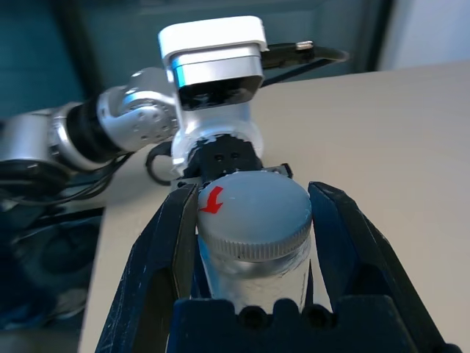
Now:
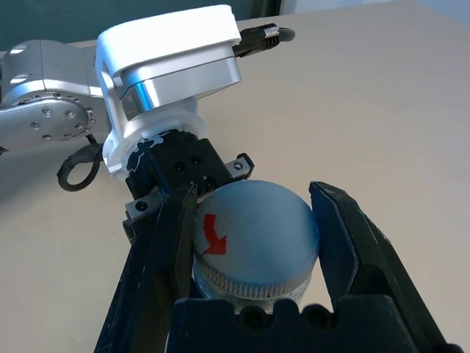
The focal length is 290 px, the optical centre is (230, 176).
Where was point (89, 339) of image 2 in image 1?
hidden
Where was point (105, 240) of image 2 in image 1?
hidden
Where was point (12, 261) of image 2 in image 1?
[103, 244]
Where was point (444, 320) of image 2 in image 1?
out of view
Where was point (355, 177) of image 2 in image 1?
[432, 218]
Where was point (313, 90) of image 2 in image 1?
[396, 129]
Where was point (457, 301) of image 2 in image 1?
out of view
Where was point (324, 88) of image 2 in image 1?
[408, 127]
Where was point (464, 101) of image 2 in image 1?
out of view
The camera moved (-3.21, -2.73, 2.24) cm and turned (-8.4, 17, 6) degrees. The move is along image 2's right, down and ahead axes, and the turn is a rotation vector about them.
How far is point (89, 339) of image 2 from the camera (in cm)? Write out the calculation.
Same point in image 1: hidden, so can't triangulate
Depth by eye ~ 24.0 cm
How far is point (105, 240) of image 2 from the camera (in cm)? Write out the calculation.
Same point in image 1: hidden, so can't triangulate
Depth by eye ~ 30.5 cm
